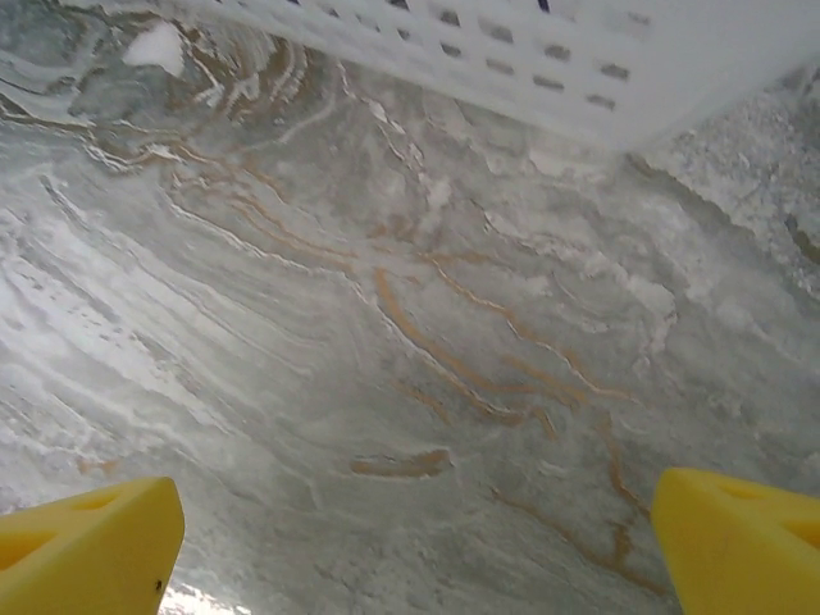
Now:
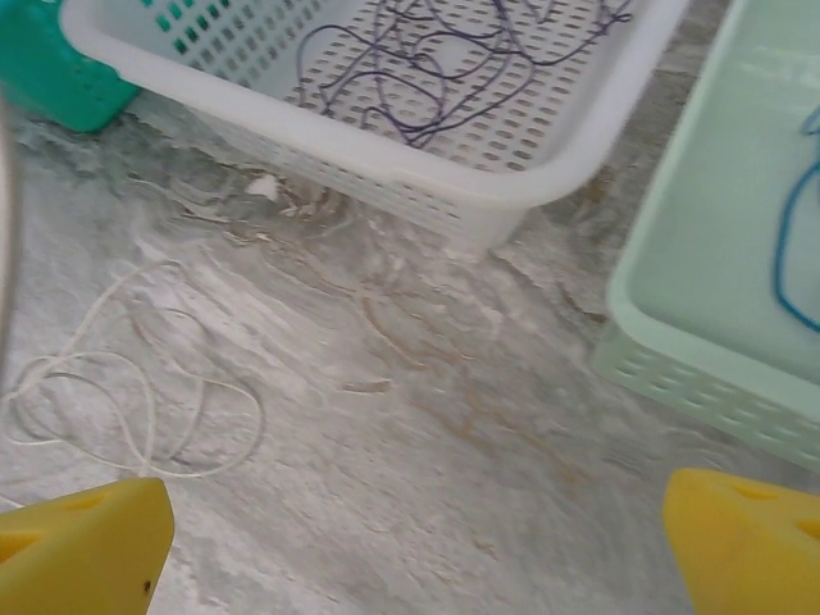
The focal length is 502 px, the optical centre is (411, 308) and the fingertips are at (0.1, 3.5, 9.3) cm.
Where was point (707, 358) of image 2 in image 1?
out of view
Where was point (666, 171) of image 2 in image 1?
out of view
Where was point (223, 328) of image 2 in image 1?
[101, 347]
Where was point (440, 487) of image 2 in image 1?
out of view
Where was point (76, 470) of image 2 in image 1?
out of view
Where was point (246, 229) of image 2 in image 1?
[130, 139]
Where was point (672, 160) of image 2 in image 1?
out of view
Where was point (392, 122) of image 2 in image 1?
out of view
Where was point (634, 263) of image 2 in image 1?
out of view
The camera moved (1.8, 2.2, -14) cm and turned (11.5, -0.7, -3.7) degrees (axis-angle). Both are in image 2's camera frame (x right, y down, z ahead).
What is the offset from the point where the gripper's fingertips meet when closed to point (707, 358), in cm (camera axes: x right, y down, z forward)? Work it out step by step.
Match in image 1: out of view, so can't triangulate
Depth by eye ≈ 15.7 cm
Right of the camera = (x - centre x) · depth / focal length = (707 - 411) · 15.7 / 502 = 9.3 cm
Down from the camera = (y - centre y) · depth / focal length = (358 - 308) · 15.7 / 502 = 1.6 cm
From the fingertips = (right, down, depth) - fingertips = (9.3, 1.6, 15.7) - (0.1, 3.5, 9.3) = (9.2, -1.9, 6.4) cm
Between the fingers? no
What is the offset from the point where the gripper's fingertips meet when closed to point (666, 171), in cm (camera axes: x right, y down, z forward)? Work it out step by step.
Match in image 1: out of view, so can't triangulate
Depth by eye ≈ 18.8 cm
Right of the camera ≈ 9.7 cm
Down from the camera ≈ -5.2 cm
From the fingertips = (right, down, depth) - fingertips = (9.7, -5.2, 18.8) - (0.1, 3.5, 9.3) = (9.6, -8.7, 9.5) cm
Between the fingers? no
